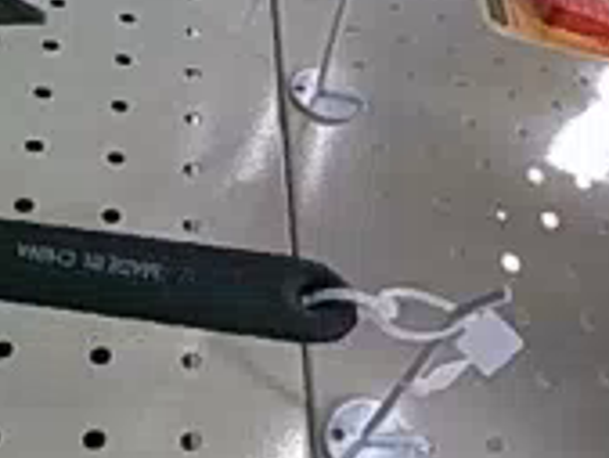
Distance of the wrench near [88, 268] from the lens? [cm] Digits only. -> 16.8
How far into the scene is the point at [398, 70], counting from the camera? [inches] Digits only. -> 16.0
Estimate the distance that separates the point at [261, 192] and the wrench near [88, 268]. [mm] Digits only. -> 159
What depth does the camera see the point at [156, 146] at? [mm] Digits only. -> 323
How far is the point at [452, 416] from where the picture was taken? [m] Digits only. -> 0.280
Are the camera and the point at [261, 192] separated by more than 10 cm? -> yes
